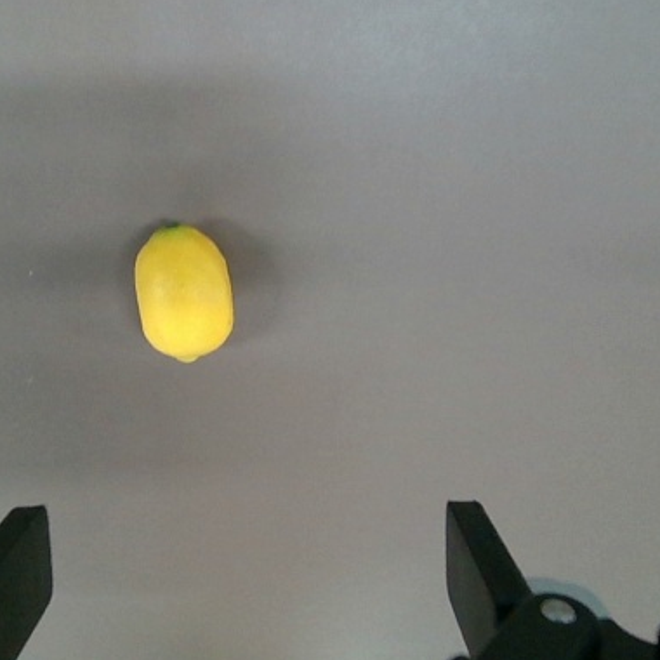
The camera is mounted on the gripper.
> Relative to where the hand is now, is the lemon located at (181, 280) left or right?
left
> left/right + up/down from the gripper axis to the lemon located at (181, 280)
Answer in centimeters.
left 5.4 centimeters; up 2.6 centimeters
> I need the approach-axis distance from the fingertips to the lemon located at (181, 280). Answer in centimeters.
24.5 centimeters
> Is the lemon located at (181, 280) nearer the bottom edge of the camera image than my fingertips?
no
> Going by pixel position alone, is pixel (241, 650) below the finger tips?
yes
